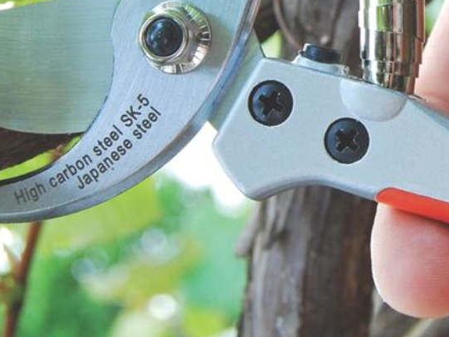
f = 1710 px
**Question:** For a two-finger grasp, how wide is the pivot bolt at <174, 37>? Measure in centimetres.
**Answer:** The pivot bolt at <174, 37> measures 1.3 centimetres across.

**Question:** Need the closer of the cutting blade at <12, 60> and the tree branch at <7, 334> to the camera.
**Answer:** Between the cutting blade at <12, 60> and the tree branch at <7, 334>, the one closer to the camera is the cutting blade.

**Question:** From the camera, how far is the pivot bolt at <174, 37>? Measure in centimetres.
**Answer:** From the lens, the pivot bolt at <174, 37> is about 31.2 centimetres away.

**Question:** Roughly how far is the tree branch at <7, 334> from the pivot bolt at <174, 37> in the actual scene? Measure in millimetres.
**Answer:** The direct distance between the tree branch at <7, 334> and the pivot bolt at <174, 37> works out to 107 millimetres.

